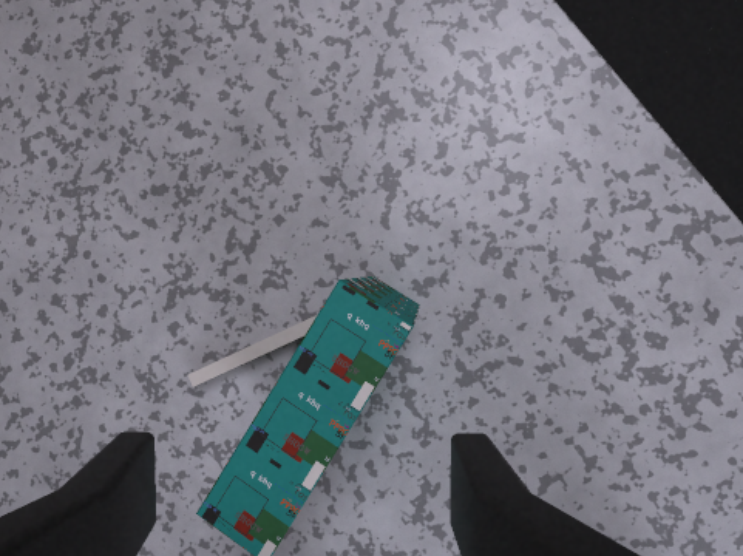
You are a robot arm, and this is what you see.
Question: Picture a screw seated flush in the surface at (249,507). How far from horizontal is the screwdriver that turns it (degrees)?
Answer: approx. 90 deg

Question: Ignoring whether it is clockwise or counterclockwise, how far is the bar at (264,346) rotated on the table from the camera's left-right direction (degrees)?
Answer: approx. 25 deg

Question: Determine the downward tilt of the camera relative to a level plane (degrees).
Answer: approx. 85 deg

